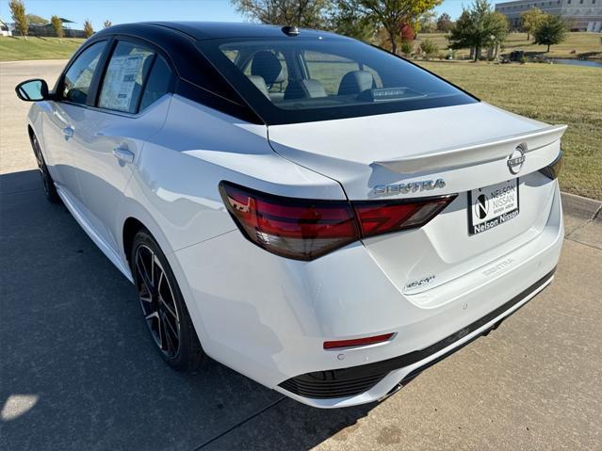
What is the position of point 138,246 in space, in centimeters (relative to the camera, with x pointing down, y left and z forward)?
(10, 82, 233)

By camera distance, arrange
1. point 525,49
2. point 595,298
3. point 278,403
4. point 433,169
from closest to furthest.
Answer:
point 433,169
point 278,403
point 595,298
point 525,49

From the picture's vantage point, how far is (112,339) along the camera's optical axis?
262 cm

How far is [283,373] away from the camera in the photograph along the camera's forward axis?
162cm

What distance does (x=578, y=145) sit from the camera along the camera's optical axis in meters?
6.58

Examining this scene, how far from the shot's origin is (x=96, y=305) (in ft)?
9.67

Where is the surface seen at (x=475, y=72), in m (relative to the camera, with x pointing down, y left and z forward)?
(-7.44, -8.49, 22.46)

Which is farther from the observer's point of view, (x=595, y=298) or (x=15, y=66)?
(x=15, y=66)

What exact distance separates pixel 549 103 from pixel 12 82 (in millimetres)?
18617

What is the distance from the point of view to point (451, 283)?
5.65 feet

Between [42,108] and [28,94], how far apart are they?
1.21 feet

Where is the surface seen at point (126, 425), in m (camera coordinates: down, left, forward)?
(0.88, 0.77, 2.04)

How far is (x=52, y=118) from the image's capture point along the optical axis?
367 centimetres

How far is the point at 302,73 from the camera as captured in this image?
104 inches

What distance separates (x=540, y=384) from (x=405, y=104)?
1.55 meters

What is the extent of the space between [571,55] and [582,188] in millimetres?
69404

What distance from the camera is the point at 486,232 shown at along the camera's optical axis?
1832 mm

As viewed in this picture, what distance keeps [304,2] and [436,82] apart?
110 feet

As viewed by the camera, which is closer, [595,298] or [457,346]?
[457,346]

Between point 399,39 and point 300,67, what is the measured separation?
42.8 m

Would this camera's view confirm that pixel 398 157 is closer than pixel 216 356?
Yes

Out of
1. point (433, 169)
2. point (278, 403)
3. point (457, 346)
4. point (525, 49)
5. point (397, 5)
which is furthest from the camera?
point (525, 49)

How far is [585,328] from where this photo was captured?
2748mm
